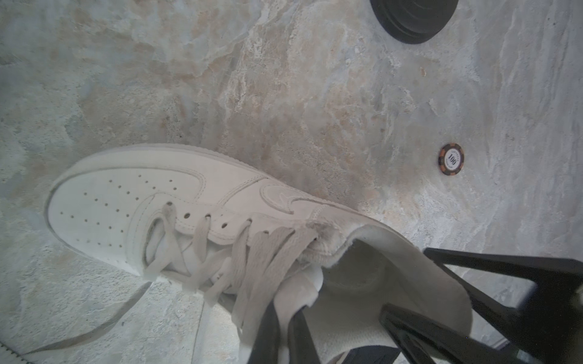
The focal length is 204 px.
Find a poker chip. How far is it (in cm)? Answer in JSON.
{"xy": [451, 159], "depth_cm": 26.8}
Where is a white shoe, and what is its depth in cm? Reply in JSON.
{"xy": [202, 201], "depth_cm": 12.9}
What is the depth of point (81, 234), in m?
0.145
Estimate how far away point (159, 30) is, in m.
0.172
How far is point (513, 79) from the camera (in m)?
0.283
